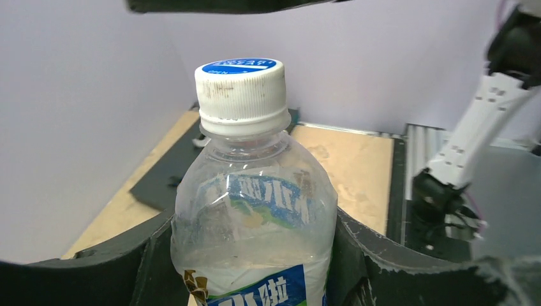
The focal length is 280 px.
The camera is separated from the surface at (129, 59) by 73 cm.
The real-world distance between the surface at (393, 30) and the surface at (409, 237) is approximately 47 cm.
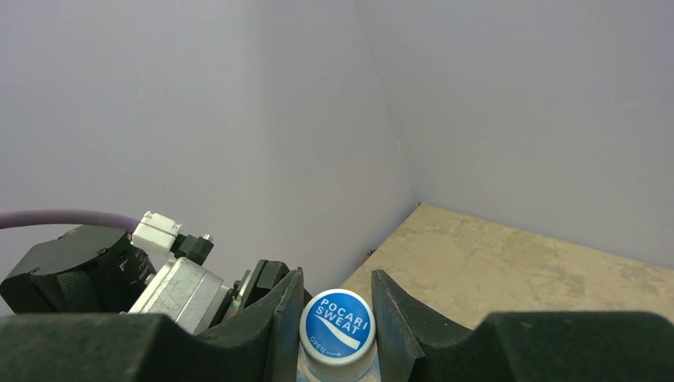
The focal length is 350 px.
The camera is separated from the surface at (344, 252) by 88 cm.
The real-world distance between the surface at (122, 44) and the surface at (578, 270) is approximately 88 cm.
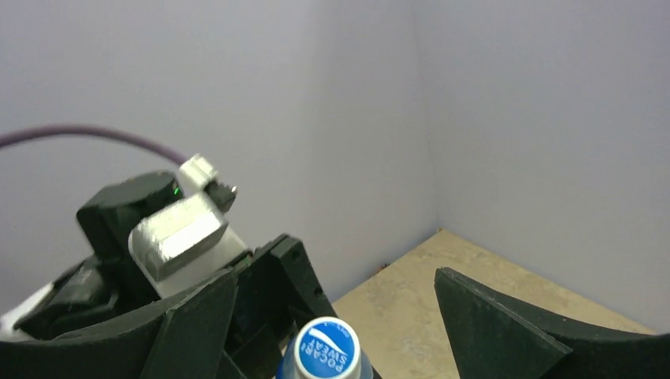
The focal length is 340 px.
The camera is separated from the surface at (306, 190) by 77 cm.
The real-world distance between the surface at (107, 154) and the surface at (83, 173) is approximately 5 cm.
